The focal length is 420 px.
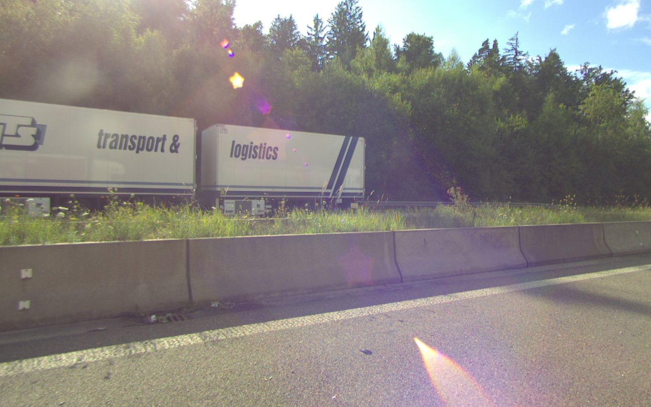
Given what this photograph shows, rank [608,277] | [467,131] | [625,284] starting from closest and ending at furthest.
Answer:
1. [625,284]
2. [608,277]
3. [467,131]

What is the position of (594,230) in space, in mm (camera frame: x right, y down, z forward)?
(7011, 677, 10848)

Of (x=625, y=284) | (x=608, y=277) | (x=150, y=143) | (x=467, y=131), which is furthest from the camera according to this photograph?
(x=467, y=131)

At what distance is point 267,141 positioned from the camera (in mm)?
18118

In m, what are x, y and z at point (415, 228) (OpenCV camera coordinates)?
(1.65, 0.43, 7.61)

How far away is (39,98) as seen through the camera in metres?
22.0

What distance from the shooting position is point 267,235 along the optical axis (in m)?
6.14

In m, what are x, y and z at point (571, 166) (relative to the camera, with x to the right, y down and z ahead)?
(28.63, -4.12, 48.29)

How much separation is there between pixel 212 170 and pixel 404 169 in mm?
24657

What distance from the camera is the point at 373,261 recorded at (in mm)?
7081

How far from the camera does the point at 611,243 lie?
36.3 ft

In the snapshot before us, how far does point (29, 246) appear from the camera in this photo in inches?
184

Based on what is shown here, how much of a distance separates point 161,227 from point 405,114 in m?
30.3

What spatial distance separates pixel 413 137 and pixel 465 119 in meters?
5.35

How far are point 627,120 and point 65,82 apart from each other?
64797 millimetres

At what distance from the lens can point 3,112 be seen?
1341 cm

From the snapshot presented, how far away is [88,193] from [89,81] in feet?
36.5

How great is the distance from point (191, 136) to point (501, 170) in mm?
36003

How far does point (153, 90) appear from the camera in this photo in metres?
25.4

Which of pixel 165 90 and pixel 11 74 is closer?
pixel 11 74

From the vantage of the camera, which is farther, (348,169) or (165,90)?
(165,90)

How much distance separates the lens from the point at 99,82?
24043 mm

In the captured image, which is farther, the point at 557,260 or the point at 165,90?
the point at 165,90
